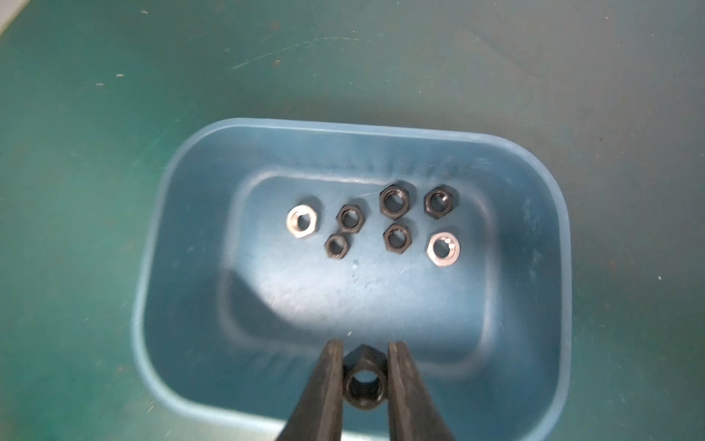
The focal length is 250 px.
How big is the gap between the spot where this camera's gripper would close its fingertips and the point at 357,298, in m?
0.108

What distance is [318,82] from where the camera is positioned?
0.774 ft

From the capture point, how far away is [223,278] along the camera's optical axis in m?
0.204

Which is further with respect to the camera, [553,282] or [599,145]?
[599,145]

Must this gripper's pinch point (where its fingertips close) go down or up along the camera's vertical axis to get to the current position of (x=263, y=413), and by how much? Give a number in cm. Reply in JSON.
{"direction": "down", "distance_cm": 5.5}

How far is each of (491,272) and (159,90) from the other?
0.347 m

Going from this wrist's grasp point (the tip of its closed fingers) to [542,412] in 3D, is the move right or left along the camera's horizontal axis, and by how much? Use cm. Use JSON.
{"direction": "right", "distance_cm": 9.7}

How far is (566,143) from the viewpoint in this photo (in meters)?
0.212

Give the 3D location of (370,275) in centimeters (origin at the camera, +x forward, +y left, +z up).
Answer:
(20.5, -1.1, -4.6)

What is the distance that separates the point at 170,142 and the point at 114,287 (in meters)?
0.131

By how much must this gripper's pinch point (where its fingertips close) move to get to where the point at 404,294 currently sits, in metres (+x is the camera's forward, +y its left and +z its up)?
(0.106, -0.037, -0.009)

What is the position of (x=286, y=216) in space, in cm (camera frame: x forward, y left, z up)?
(21.5, 6.2, 0.0)

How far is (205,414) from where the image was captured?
0.138 meters

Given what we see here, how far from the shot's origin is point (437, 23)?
0.777 feet

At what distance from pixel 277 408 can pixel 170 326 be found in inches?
3.37

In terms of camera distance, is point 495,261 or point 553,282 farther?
point 495,261

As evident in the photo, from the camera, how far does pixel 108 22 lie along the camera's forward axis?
0.260 m

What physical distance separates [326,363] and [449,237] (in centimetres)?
14.3

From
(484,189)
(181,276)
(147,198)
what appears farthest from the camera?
(147,198)

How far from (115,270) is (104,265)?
0.041 feet

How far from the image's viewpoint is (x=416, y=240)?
8.14 inches

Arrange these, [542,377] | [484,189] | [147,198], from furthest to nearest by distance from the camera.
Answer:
1. [147,198]
2. [484,189]
3. [542,377]

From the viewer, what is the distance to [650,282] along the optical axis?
0.192 metres

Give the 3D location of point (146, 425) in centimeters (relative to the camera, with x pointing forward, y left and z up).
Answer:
(20.2, 17.4, -16.0)

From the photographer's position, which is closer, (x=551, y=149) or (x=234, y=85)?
(x=551, y=149)

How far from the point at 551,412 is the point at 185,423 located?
0.848 ft

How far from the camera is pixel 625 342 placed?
0.613 feet
